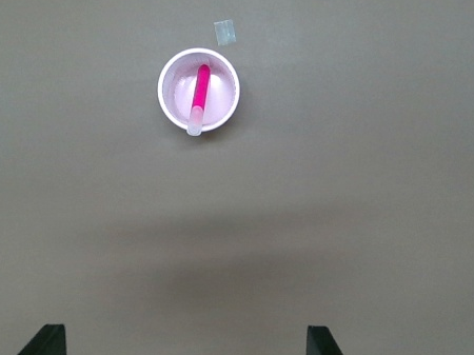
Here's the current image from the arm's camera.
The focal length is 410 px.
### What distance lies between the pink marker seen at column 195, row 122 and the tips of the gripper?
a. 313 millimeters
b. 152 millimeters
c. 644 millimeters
a

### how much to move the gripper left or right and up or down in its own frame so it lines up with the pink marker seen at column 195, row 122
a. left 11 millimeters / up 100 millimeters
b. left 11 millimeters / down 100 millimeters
a

